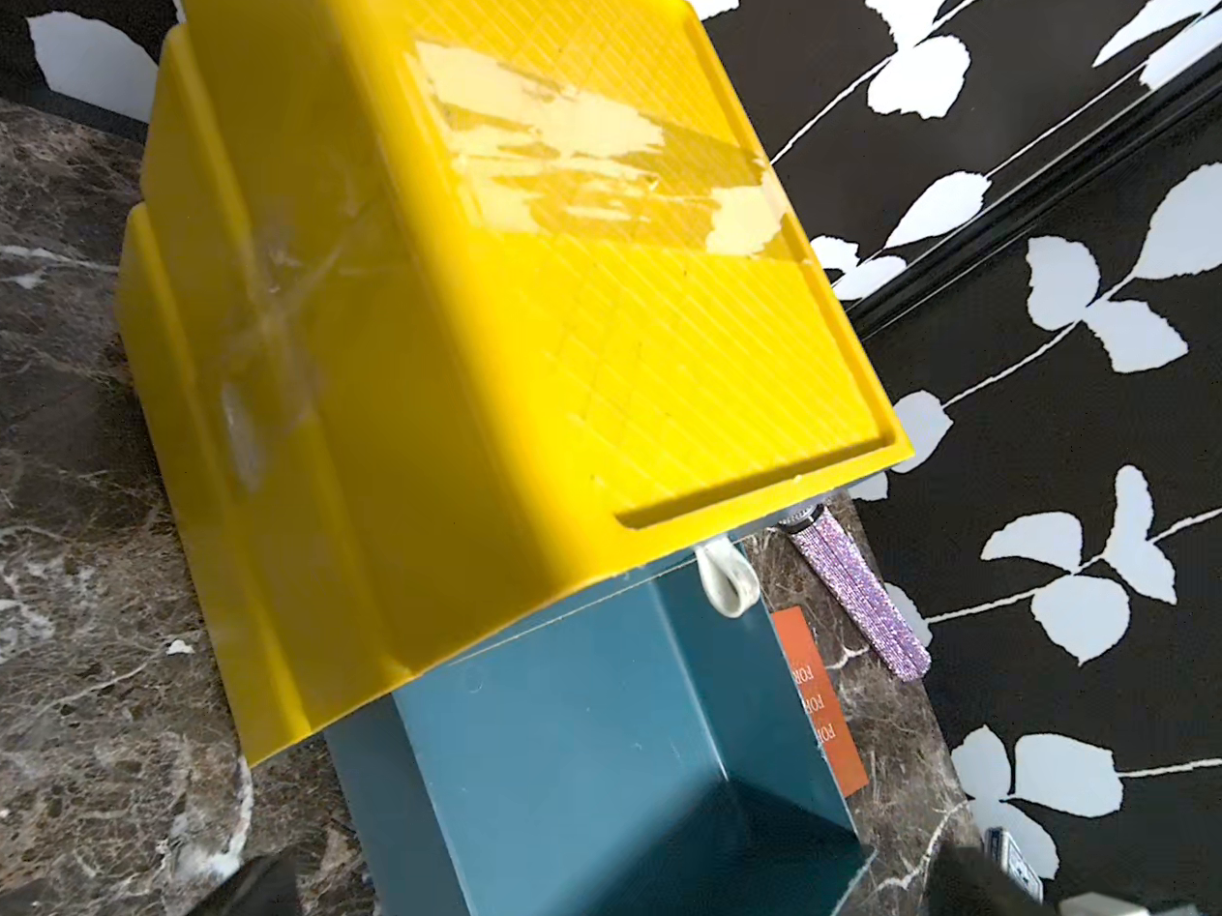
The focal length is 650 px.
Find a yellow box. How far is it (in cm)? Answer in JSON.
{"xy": [494, 347], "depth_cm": 12.5}
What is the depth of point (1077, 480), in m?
0.638
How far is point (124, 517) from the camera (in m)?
0.272
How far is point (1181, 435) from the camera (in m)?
0.581
